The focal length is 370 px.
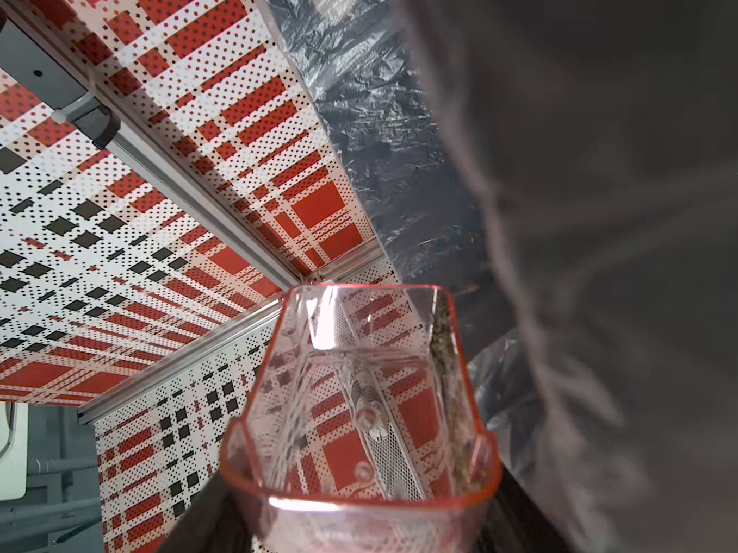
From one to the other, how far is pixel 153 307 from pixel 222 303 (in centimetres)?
11.5

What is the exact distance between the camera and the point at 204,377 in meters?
0.724

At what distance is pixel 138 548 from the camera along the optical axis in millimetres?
645

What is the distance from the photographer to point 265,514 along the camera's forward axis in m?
0.072

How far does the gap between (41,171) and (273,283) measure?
383 mm

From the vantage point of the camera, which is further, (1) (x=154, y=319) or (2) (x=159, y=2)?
(1) (x=154, y=319)

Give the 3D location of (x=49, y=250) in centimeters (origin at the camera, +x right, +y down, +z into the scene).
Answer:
(-36.4, -2.8, 40.1)

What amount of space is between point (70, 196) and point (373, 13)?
0.362 m

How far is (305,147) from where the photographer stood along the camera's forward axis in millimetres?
463

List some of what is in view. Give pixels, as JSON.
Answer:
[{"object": "clear pink pencil sharpener tray", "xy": [367, 426]}]

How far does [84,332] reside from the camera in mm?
542

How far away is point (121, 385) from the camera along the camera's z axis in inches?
28.62

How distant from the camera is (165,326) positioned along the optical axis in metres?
0.630

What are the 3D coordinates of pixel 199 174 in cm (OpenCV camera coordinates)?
(-19.8, -11.2, 41.6)

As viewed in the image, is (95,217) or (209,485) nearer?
(209,485)

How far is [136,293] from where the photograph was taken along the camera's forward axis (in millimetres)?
524

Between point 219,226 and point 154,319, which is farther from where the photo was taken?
point 154,319

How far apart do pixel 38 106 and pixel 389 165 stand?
30.1 centimetres
